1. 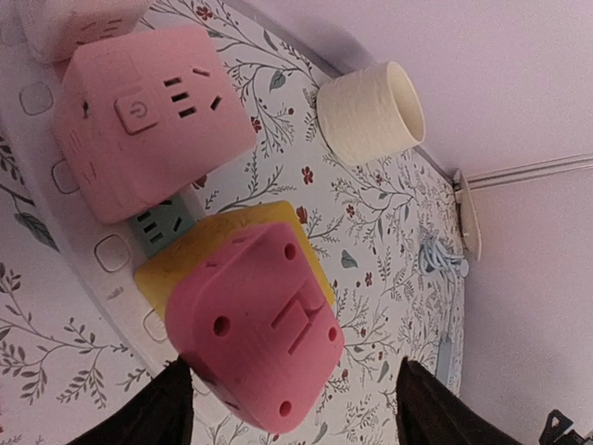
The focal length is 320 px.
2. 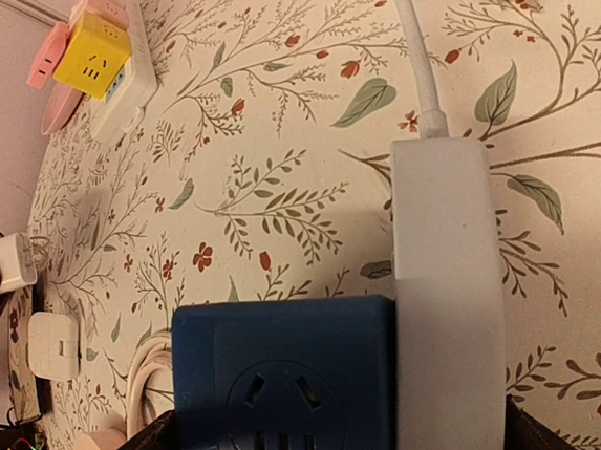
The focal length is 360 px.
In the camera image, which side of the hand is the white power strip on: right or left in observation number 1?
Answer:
Left.
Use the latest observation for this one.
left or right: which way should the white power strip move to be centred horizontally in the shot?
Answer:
Left.
